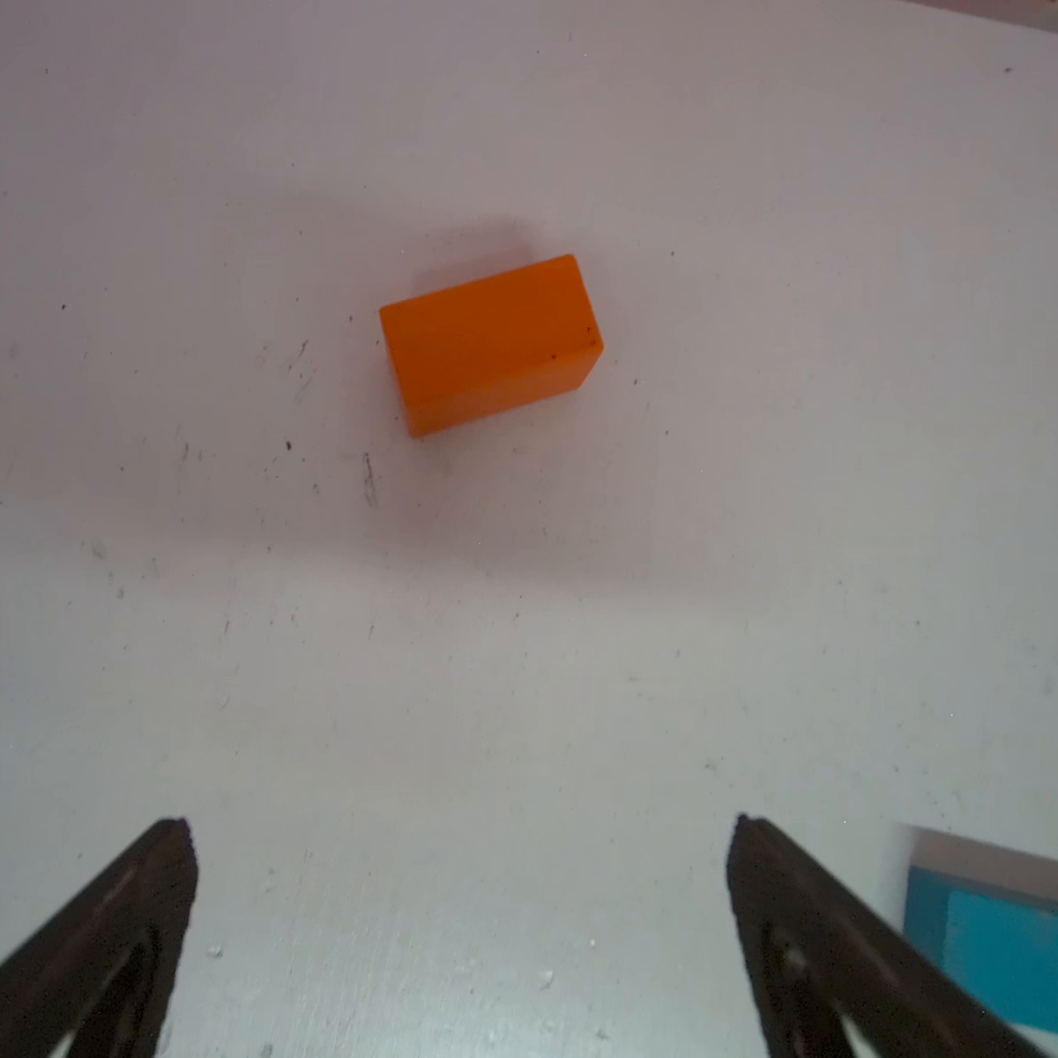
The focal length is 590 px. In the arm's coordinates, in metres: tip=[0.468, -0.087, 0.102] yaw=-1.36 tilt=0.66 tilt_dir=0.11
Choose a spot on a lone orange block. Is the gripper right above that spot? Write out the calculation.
Lone orange block: at (491, 343)
Spot straight below the gripper: (435, 755)
Error right in the image ~ 0.014 m
Error up in the image ~ 0.109 m
Image right, in the arm's axes = (cos(yaw), sin(yaw)) = (cos(-1.36), sin(-1.36)) = (0.209, -0.978)
Image up, in the arm's axes = (-sin(yaw), cos(yaw)) = (0.978, 0.209)
Move = error right * image right + error up * image up = 0.014 * (0.209, -0.978) + 0.109 * (0.978, 0.209) = (0.110, 0.009) m
New position = tip + move = (0.468, -0.087) + (0.110, 0.009) = (0.578, -0.078) m
Length of the move = sqrt(0.110**2 + 0.009**2) = 0.110 m
Lined up (within 0.02 m)? 0.110 >= 0.02, so no
